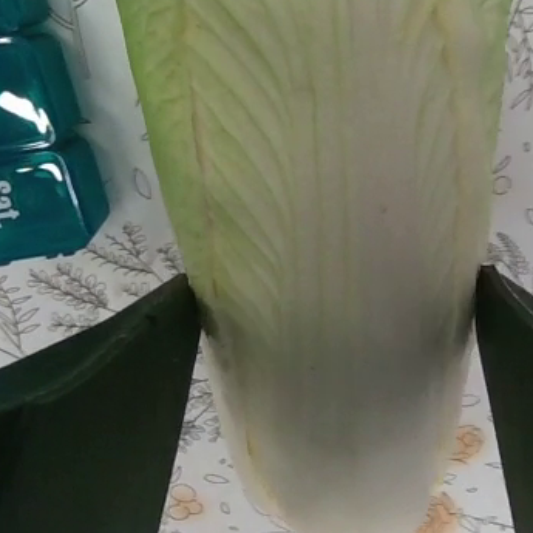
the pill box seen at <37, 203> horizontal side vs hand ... Left
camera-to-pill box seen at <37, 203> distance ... 15.6 cm
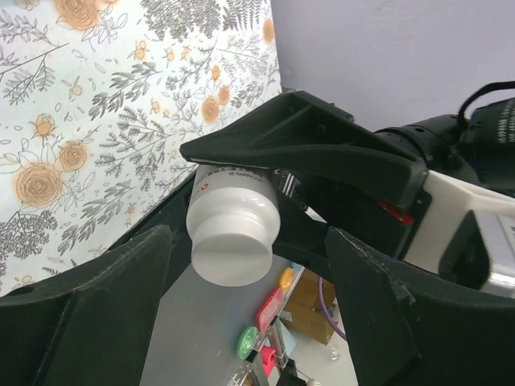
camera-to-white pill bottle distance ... 14.6 cm
